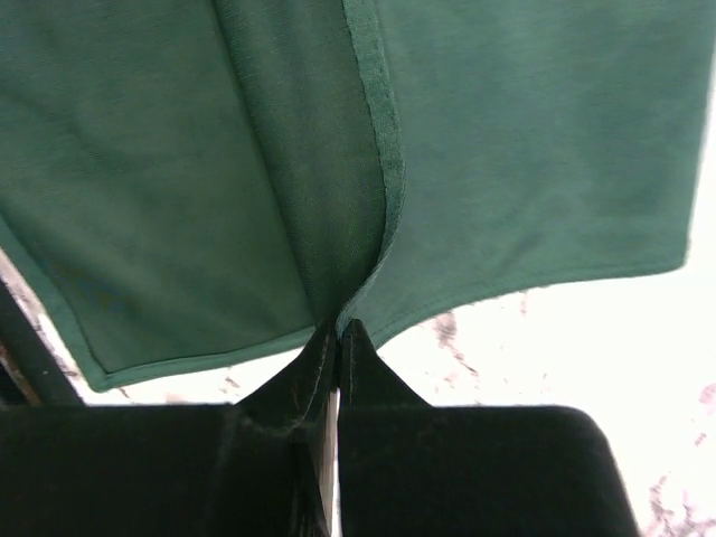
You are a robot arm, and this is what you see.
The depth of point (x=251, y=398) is 3.3 inches.
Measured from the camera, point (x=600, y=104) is 6.5 inches away.
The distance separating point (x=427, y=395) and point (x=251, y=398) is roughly 5.7 inches.
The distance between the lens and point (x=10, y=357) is 6.7 inches.
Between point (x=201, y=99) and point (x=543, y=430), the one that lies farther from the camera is point (x=201, y=99).
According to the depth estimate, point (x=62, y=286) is 6.3 inches from the camera.
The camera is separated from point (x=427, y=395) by 8.4 inches.
